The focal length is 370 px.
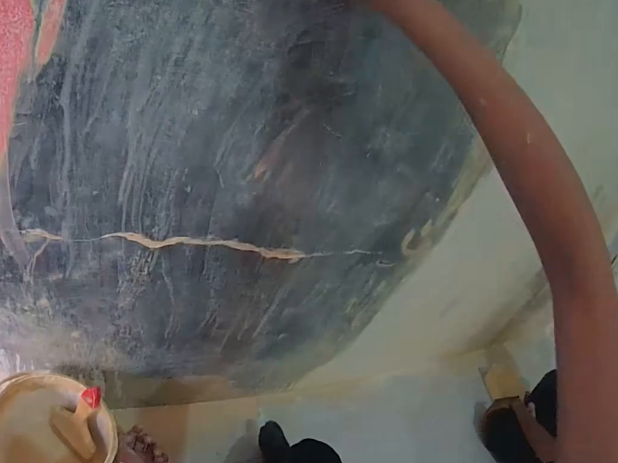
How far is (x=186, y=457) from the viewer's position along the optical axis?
0.584 metres

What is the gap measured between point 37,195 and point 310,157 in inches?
10.99

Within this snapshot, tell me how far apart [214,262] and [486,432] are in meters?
1.054

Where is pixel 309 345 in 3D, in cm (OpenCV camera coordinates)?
(0.6, 21.3, 68.1)

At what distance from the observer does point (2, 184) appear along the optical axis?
0.799ft

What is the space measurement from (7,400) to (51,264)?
0.746 ft

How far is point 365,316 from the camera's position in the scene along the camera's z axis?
0.698 metres

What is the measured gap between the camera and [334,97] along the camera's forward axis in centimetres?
36.4

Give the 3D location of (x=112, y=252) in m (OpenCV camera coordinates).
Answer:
(-0.208, 0.019, 0.354)

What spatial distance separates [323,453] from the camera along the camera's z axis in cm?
54.0

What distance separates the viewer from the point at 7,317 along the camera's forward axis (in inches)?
12.90

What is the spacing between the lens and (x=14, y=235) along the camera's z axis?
0.278 metres

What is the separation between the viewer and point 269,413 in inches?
28.58

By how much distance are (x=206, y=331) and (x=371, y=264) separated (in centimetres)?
27.8

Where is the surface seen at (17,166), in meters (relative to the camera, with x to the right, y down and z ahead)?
(-0.245, -0.068, 0.244)

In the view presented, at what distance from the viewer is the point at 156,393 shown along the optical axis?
0.582m

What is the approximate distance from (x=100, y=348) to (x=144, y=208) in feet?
0.816

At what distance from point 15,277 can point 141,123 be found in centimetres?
22.5
